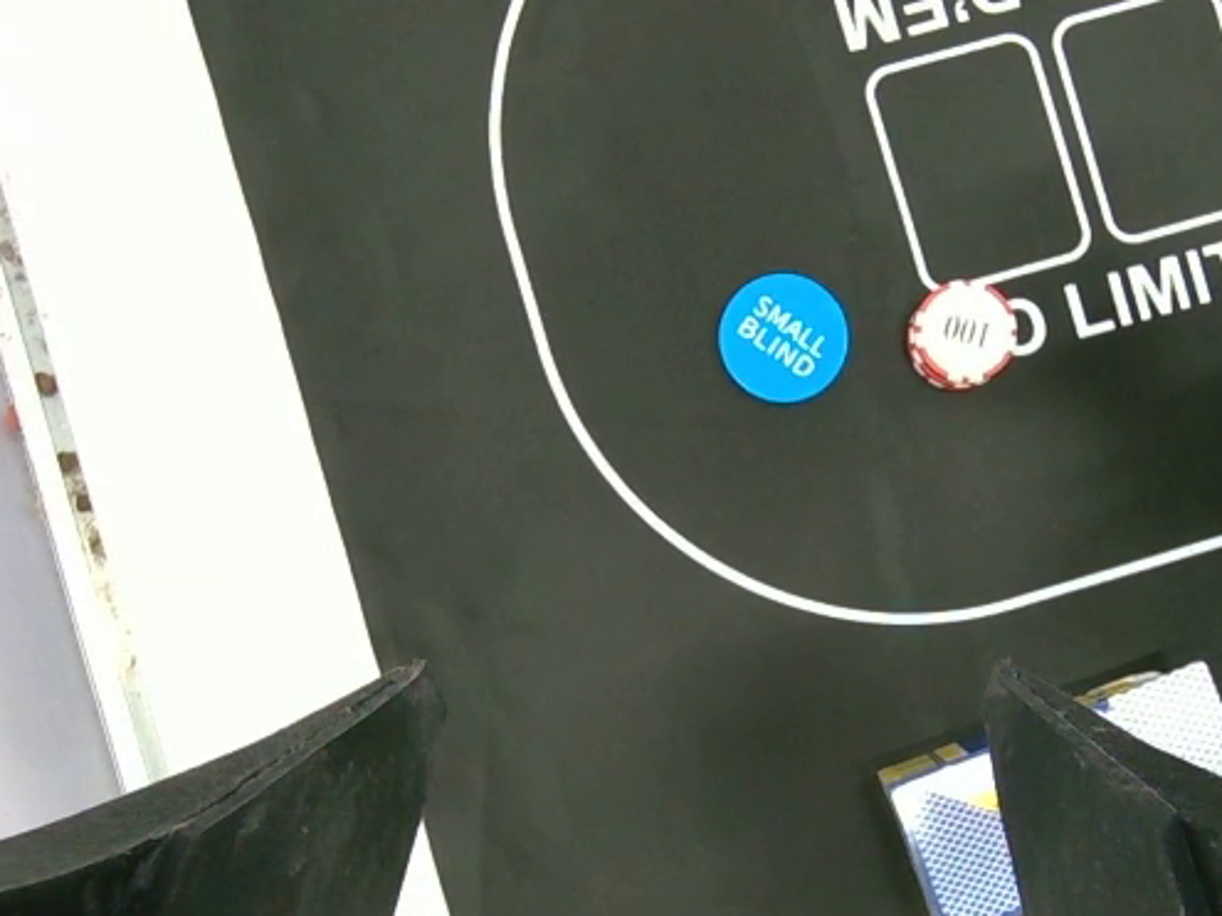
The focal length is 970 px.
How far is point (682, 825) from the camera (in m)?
0.38
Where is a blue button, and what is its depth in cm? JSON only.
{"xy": [781, 332], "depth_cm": 37.9}
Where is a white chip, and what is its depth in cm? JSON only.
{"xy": [961, 327], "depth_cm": 37.4}
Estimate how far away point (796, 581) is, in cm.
38.1
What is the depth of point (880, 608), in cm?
38.2
